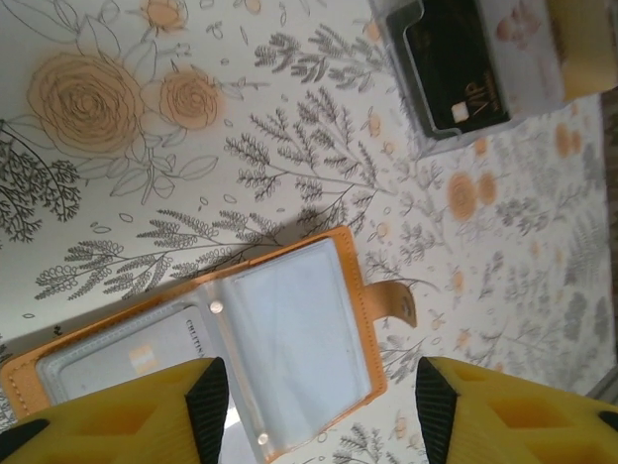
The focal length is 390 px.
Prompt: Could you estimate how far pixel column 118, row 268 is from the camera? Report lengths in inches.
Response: 6.2 in

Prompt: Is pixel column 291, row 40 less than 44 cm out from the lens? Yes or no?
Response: Yes

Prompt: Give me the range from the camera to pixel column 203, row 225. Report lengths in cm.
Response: 18.1 cm

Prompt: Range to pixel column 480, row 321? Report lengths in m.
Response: 0.320 m

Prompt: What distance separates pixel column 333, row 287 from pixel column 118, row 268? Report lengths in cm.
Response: 10.2 cm

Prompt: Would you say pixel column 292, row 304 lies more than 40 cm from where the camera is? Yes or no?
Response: No

